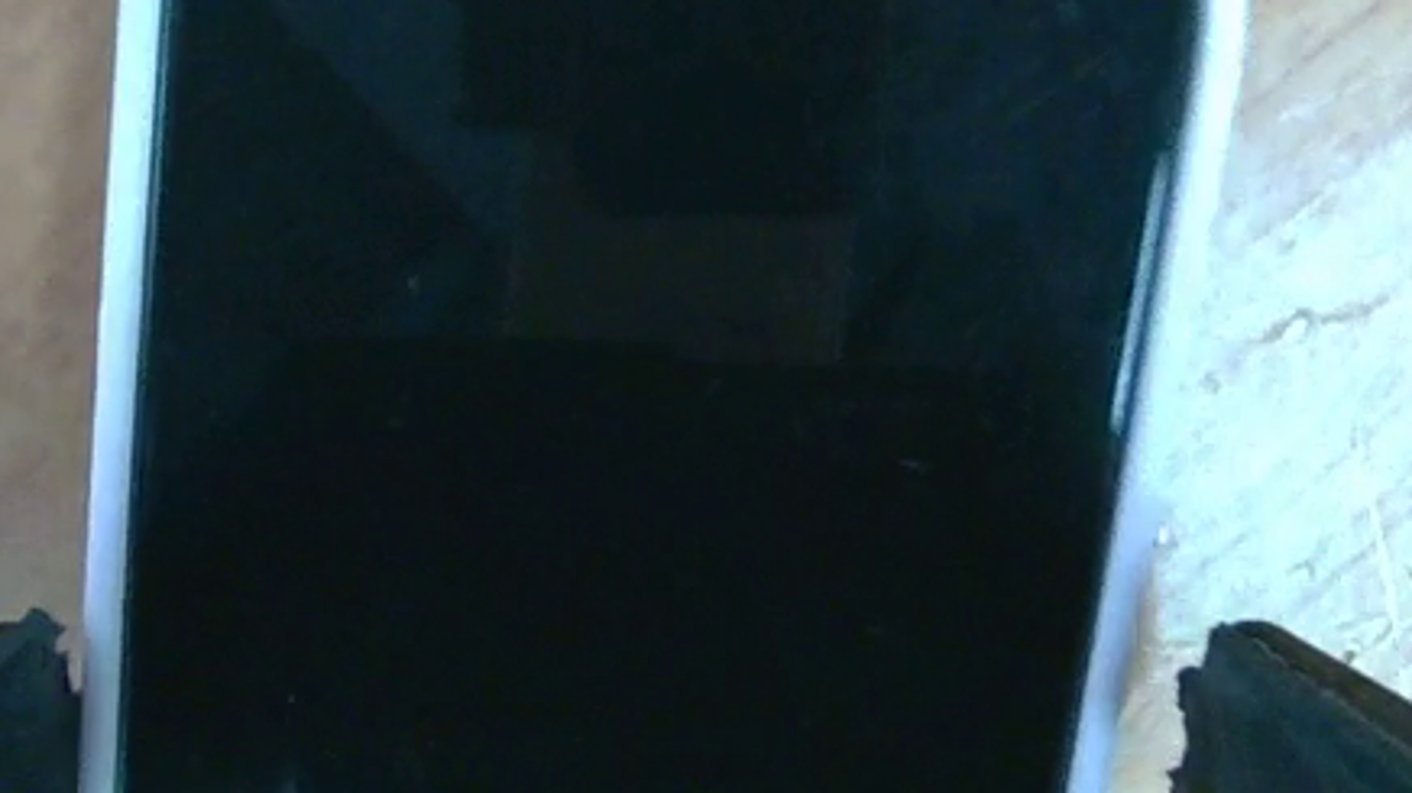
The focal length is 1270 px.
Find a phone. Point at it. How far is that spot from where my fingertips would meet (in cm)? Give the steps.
Where the fingertips would meet: at (629, 703), depth ≈ 9.5 cm
Phone: at (668, 153), depth ≈ 9.1 cm
Ahead = object depth - fingertip depth = 9.1 - 9.5 = -0.4 cm
Right of the fingertips ≈ 0.3 cm
Down from the fingertips ≈ -4.1 cm
Distance = sqrt(ahead^2 + right^2 + down^2) = sqrt((-0.4)^2 + 0.3^2 + (-4.1)^2) = 4.1 cm
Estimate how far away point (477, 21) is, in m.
0.089
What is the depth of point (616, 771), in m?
0.098
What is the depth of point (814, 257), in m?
0.093
